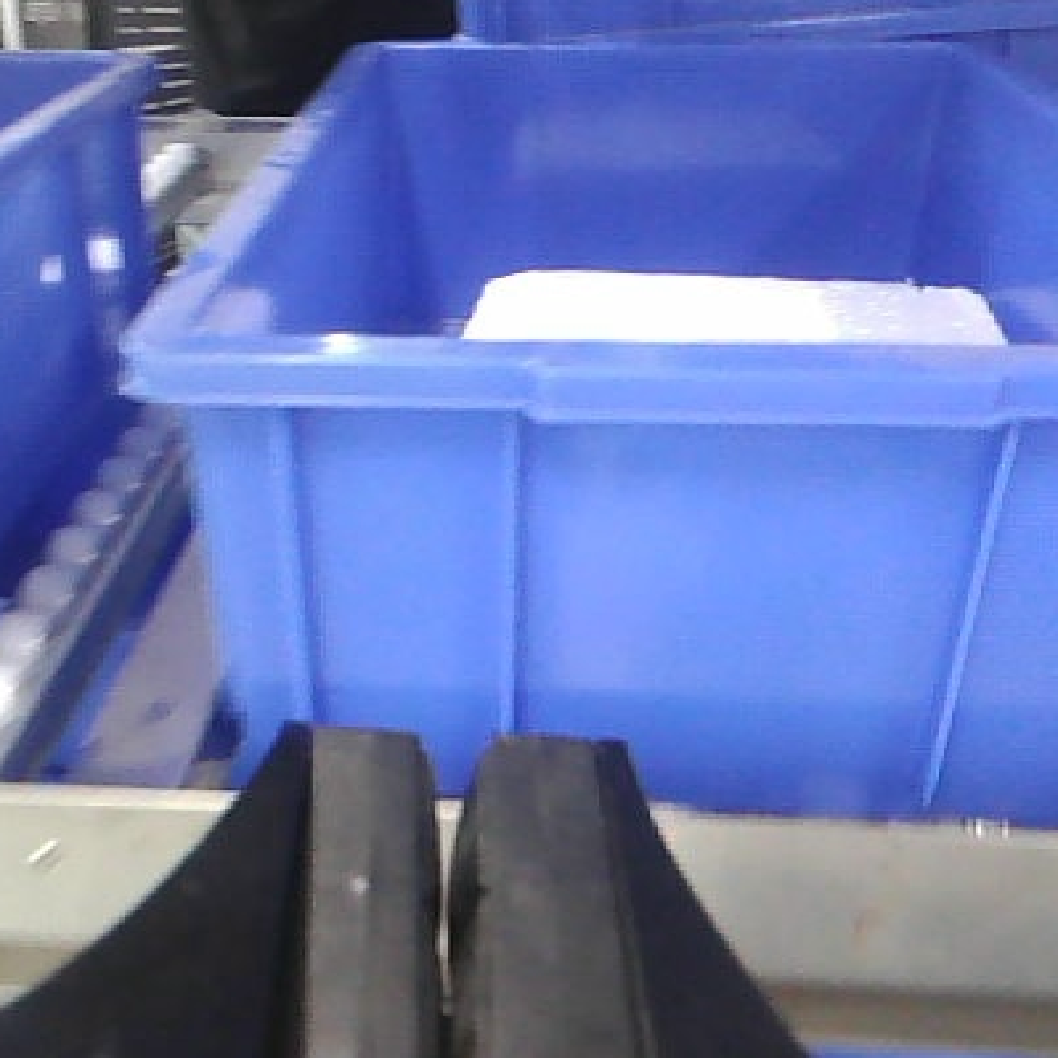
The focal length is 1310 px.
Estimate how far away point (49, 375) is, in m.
0.636
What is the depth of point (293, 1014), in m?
0.083
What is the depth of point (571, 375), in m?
0.354
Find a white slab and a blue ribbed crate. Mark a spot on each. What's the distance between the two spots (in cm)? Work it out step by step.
White slab: pixel (738, 308), depth: about 61.7 cm
Blue ribbed crate: pixel (709, 566), depth: about 39.3 cm
Difference in the image plane: about 13.3 cm
Depth difference = 61.7 - 39.3 = 22.4 cm
Total distance = sqrt(difference in the image plane^2 + depth difference^2) = sqrt(13.3^2 + 22.4^2) = 26.1 cm
